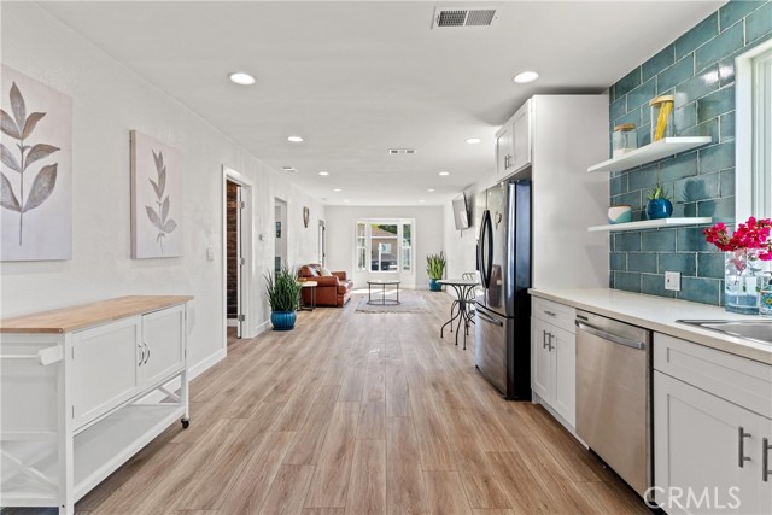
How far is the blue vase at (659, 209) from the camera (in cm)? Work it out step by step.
Opposite edges: (646, 209), (673, 209)
Actual size ~ 15.3 cm
Size in pixels = 673 - 646 = 27 px
Focal length ~ 390 px
Depth = focal length * actual size / size in pixels = 390 * 15.3 / 27 = 221.0 cm
